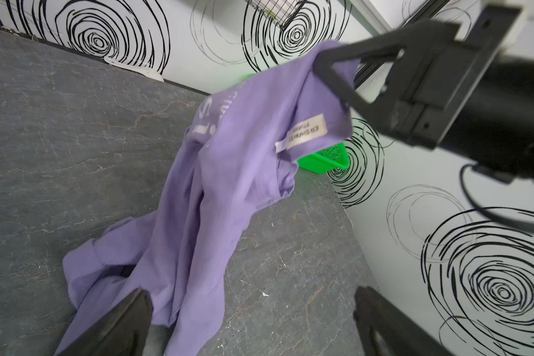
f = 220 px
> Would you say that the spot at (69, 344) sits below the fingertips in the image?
Yes.
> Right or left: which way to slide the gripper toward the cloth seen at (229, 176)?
Left.
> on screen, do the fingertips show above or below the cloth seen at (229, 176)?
Below.
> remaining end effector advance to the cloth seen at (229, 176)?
About 11.1 cm.
